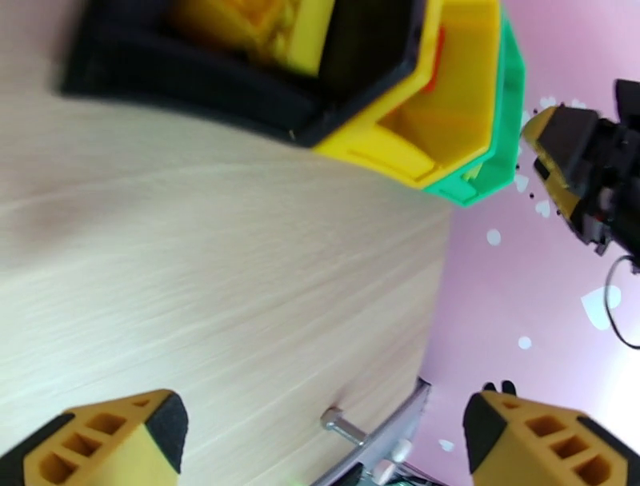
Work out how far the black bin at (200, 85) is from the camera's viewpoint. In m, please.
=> The depth of the black bin at (200, 85) is 0.097 meters.
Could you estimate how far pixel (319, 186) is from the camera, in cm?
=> In this image, the depth of pixel (319, 186) is roughly 21.1 centimeters.
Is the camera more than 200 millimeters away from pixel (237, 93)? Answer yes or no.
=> No.
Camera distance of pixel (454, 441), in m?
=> Pixel (454, 441) appears at a camera distance of 0.560 meters.
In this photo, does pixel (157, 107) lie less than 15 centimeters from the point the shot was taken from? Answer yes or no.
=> Yes.
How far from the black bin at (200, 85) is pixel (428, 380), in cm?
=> The straight-line distance between pixel (428, 380) and the black bin at (200, 85) is 61.7 centimeters.
